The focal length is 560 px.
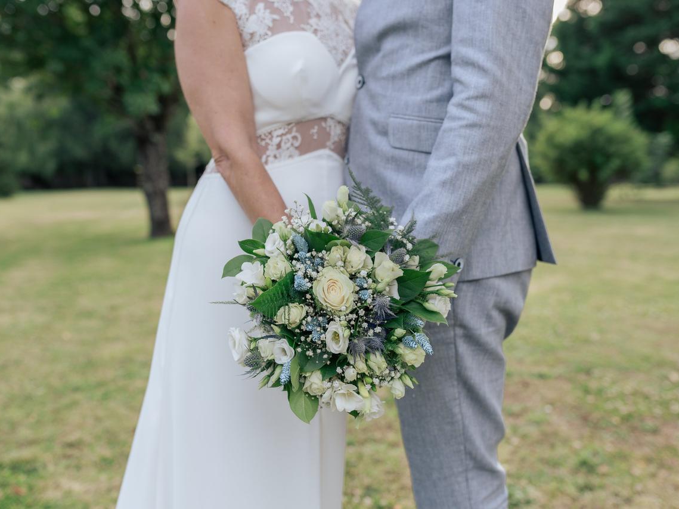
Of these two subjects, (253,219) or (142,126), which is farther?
(142,126)

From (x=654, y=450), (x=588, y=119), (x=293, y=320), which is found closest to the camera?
(x=293, y=320)

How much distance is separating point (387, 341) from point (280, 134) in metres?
0.78

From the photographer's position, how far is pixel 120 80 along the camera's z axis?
1054cm

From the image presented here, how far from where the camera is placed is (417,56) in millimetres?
1460

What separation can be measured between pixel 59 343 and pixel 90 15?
342 inches

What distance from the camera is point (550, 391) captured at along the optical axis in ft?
14.1

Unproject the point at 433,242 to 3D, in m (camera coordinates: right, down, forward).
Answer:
(0.22, -0.03, 1.28)

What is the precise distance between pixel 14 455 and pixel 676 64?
3004cm

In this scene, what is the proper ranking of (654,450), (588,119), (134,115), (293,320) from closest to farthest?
(293,320) < (654,450) < (134,115) < (588,119)

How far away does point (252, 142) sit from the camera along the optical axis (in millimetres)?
1635

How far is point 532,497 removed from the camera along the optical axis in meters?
2.90

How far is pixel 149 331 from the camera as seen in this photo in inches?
243

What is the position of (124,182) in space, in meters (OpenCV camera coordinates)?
(-20.00, -6.73, 51.61)

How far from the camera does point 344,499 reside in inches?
117

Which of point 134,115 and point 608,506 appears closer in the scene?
point 608,506

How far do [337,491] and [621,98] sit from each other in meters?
22.6

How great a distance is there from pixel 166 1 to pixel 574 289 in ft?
30.9

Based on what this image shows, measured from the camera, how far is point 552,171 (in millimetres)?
19332

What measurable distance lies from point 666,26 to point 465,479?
29.8 m

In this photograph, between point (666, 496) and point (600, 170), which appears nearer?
point (666, 496)

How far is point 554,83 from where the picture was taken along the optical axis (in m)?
28.7

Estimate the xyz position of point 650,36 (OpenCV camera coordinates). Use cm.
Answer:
(1439, -1012, 2574)
